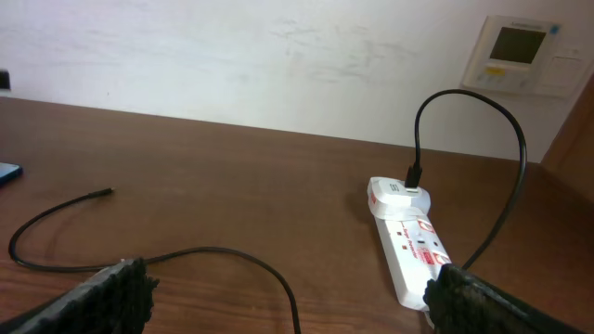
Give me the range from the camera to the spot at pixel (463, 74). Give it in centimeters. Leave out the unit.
56.8
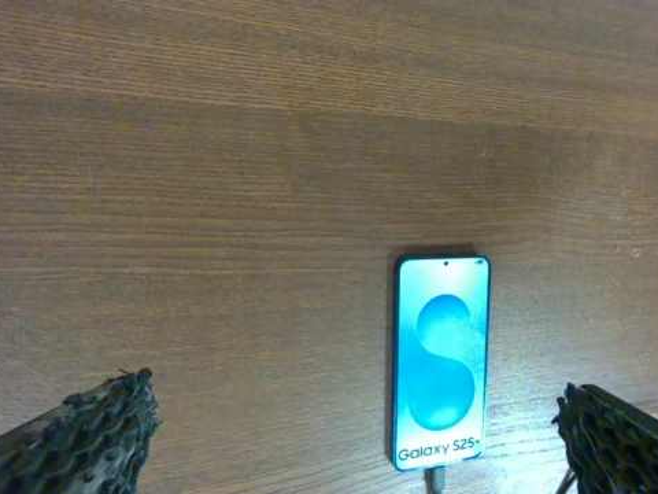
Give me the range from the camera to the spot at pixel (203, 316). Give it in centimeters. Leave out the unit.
28.5
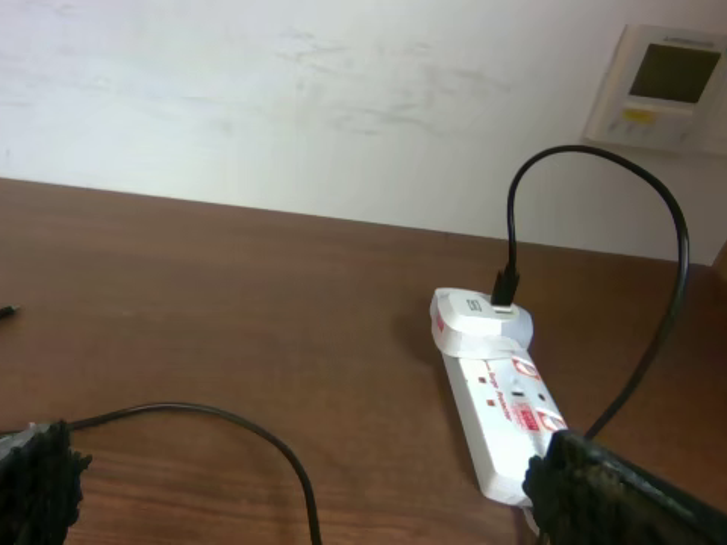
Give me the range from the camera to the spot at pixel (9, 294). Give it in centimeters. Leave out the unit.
37.7
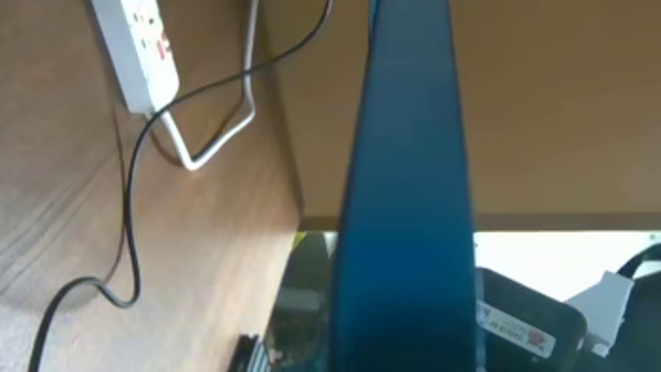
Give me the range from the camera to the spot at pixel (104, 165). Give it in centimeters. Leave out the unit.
50.3
